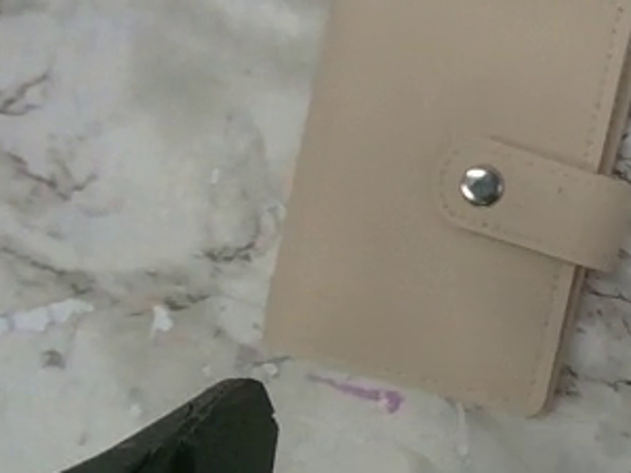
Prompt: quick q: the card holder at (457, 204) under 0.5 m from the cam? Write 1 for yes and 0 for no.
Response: 1

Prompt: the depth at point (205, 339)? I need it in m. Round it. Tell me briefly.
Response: 0.26 m, roughly.

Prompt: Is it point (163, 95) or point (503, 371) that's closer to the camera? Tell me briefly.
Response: point (503, 371)

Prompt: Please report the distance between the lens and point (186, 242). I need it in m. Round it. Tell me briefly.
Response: Around 0.27 m.

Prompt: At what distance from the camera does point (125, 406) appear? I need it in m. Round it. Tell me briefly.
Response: 0.28 m, roughly.

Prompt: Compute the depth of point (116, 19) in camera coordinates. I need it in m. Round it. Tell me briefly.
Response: I'd estimate 0.27 m.

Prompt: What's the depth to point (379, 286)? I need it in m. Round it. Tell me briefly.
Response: About 0.24 m from the camera.

